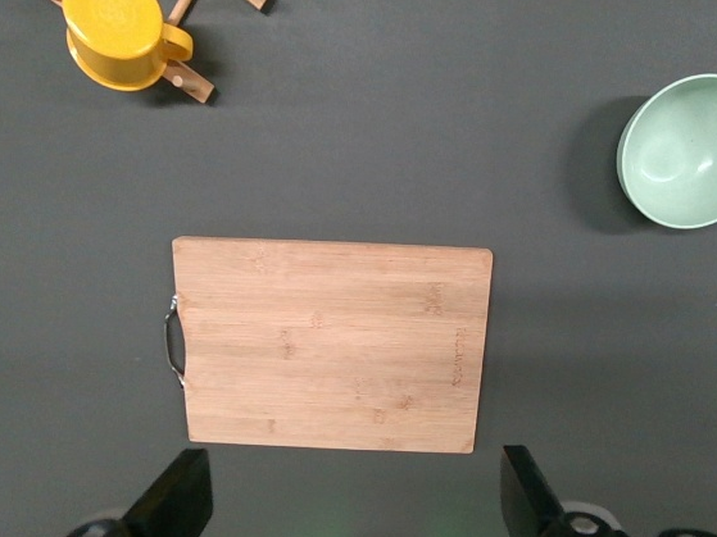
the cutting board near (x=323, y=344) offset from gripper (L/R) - left: 6.0 centimeters
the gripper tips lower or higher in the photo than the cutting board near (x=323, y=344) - lower
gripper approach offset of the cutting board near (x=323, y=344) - 37.3 centimeters
